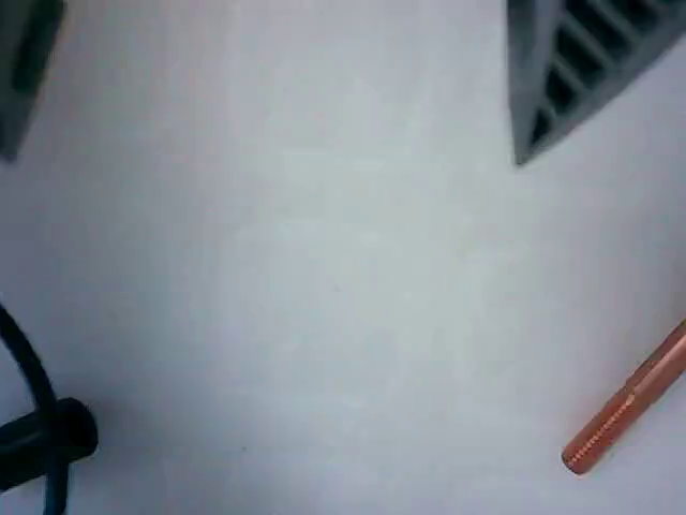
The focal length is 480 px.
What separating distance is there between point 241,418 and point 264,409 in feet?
0.040

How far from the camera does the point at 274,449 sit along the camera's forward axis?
0.246m

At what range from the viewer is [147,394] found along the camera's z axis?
0.827ft

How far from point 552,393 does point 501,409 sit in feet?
0.091

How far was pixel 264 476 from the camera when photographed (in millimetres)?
243

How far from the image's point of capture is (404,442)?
0.808 ft

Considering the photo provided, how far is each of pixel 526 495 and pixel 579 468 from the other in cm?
2.9

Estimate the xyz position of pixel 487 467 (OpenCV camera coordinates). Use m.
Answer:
(0.072, 0.105, 0.244)

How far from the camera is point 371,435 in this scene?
0.247m

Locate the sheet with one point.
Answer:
(321, 321)

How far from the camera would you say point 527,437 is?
246 millimetres

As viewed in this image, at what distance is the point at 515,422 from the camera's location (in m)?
0.248

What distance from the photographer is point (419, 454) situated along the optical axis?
0.804ft

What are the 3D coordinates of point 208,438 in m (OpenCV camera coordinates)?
(-0.068, 0.092, 0.247)

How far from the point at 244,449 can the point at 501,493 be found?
0.130 metres
